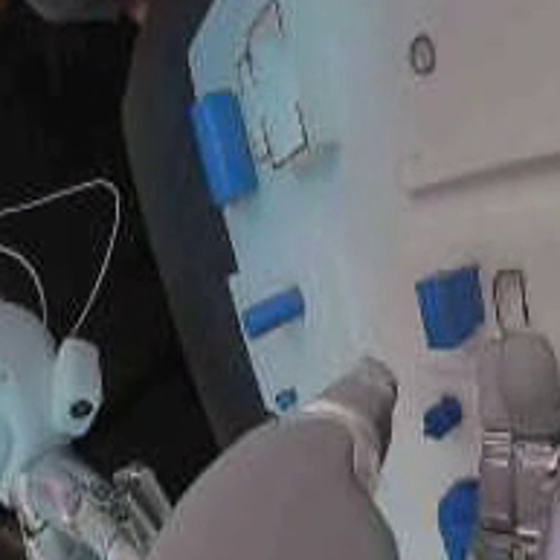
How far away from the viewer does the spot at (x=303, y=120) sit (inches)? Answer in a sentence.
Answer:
Along the camera's viewing axis, the spot at (x=303, y=120) is 7.8 inches out.
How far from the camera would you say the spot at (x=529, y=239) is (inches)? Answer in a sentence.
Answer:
The z-distance from the camera to the spot at (x=529, y=239) is 4.6 inches.
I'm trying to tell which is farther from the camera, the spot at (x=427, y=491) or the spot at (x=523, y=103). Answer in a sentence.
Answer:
Comparing how far the spot at (x=427, y=491) and the spot at (x=523, y=103) are from the camera, the farther is the spot at (x=427, y=491).
